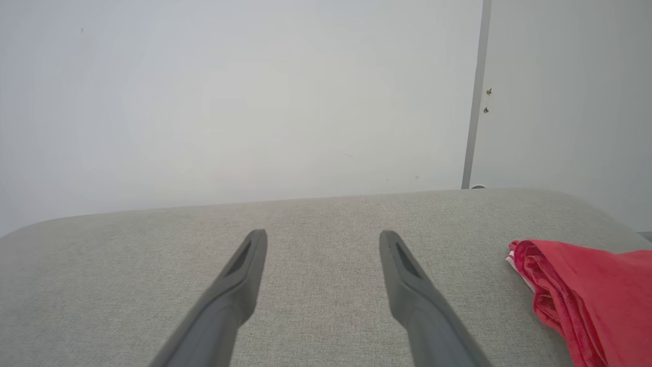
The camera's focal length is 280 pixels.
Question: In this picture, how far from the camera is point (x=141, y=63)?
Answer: 0.557 meters.

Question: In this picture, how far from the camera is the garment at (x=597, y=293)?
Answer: 0.200 meters.

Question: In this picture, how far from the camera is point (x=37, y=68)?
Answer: 0.555 meters.

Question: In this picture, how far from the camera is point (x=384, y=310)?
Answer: 0.253 meters.

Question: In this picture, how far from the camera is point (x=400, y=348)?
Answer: 0.222 meters.

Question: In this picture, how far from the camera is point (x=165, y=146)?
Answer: 0.629 meters.

